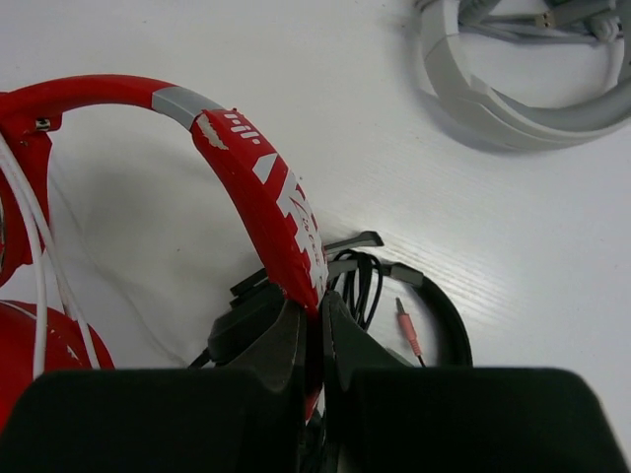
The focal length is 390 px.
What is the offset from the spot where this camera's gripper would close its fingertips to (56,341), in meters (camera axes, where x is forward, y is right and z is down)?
(0.009, -0.106, 0.020)

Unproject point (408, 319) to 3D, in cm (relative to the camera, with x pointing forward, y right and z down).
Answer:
(30.6, 6.8, 6.2)

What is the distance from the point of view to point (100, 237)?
314 mm

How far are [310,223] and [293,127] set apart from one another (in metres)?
0.206

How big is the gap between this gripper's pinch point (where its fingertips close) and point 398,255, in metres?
0.179

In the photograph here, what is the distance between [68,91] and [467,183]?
0.280m

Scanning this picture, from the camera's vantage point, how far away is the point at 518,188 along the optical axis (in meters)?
0.317

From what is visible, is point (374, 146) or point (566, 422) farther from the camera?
point (374, 146)

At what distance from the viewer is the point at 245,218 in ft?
0.384

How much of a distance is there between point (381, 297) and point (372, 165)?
107 mm

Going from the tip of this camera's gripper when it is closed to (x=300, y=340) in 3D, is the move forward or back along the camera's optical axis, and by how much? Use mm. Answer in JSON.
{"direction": "back", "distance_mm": 56}

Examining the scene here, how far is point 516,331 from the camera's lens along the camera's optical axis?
0.315 m

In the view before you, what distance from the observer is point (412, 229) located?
1.036 ft

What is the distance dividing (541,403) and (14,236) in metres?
0.171

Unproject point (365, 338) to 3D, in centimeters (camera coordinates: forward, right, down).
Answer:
(9.4, 1.0, 2.4)

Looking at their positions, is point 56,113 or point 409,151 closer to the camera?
point 56,113

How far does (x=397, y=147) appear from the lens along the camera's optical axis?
31.7 cm

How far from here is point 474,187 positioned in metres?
0.317

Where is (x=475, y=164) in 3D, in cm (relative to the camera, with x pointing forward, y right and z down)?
(31.7, 12.6, -6.3)

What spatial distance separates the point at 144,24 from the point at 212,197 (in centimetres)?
15.4

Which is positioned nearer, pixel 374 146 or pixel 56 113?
pixel 56 113

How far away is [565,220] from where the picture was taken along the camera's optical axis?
1.040ft

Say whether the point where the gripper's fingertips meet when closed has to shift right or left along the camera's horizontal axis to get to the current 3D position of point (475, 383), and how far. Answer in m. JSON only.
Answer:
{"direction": "right", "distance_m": 0.016}

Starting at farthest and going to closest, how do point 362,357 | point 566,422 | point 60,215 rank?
point 60,215 → point 362,357 → point 566,422

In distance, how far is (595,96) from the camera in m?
0.319

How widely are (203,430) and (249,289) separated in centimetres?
24.2

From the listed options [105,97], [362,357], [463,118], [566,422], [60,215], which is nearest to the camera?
[566,422]
